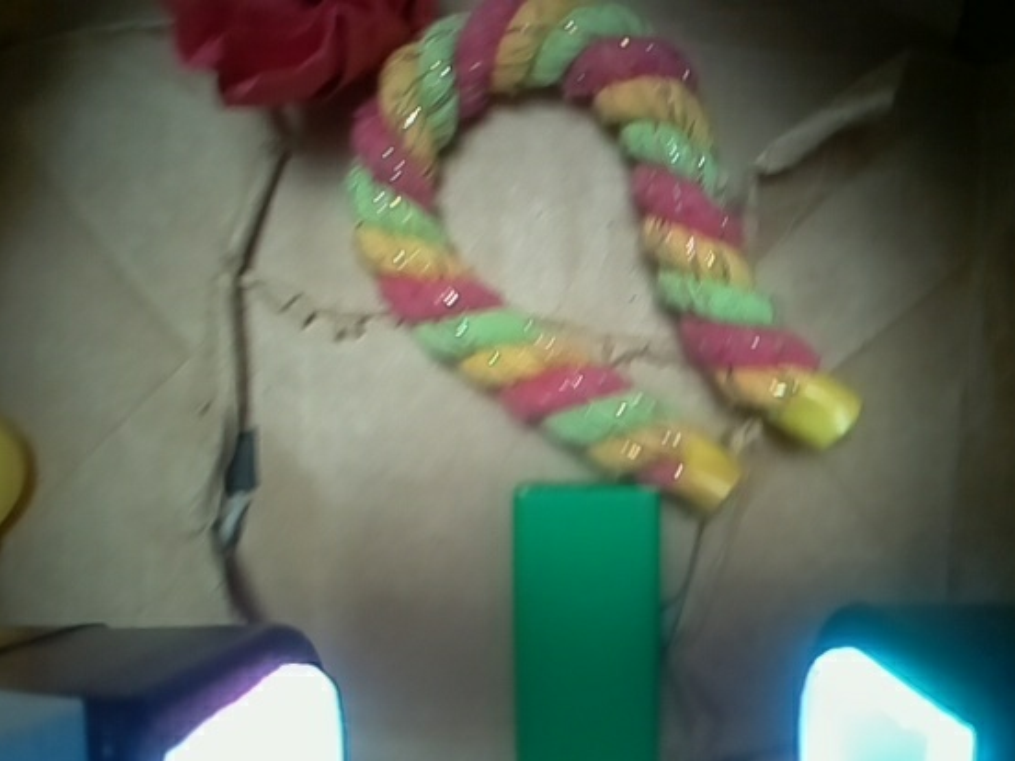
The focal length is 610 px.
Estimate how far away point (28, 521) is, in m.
0.13
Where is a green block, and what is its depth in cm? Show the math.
Location: (587, 633)
Edge pixels: (513, 637), (661, 637)
Size in the image = 661 - 513 = 148 px
Actual size ~ 2.9 cm
Distance = focal length * actual size / size in the image = 610 * 2.9 / 148 = 12.0 cm
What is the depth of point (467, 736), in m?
0.13
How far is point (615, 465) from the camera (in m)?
0.12
